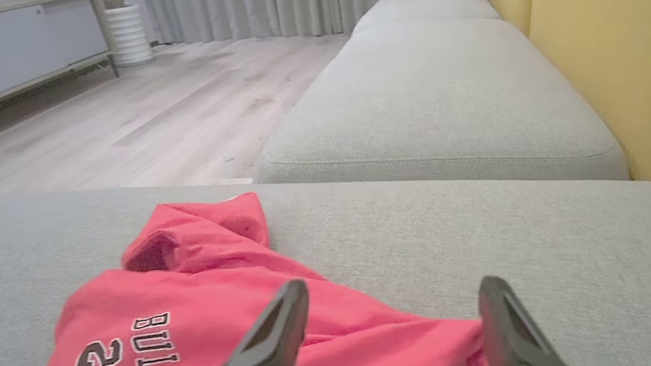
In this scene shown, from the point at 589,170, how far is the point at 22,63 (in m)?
2.746

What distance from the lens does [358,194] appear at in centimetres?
43.6

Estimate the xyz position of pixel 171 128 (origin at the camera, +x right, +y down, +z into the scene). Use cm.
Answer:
(-65.9, -22.5, 202.6)

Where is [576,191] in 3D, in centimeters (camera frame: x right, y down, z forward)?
(24.8, 0.6, 39.8)

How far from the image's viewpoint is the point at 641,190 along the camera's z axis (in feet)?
1.282

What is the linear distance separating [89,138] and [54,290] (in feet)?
6.255

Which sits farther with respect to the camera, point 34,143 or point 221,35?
point 221,35

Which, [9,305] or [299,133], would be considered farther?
[299,133]

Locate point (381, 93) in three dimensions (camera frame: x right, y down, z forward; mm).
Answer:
(99, -152, 769)

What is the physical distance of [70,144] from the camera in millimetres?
2021

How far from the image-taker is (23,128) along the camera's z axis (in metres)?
2.358

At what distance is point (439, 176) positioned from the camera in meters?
0.596

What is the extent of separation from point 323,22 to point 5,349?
12.604ft

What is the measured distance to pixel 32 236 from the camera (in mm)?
440

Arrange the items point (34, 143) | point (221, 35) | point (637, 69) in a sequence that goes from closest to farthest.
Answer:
point (637, 69)
point (34, 143)
point (221, 35)

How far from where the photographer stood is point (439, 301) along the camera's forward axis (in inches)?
10.58

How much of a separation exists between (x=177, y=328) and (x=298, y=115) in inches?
22.59

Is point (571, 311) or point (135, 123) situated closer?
point (571, 311)

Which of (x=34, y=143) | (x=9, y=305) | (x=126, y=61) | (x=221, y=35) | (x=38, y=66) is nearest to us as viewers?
(x=9, y=305)

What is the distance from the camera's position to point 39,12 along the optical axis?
2.605m

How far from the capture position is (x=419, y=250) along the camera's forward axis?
1.057 feet

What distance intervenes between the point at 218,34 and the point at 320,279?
417.5cm

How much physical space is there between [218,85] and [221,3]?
167.9cm
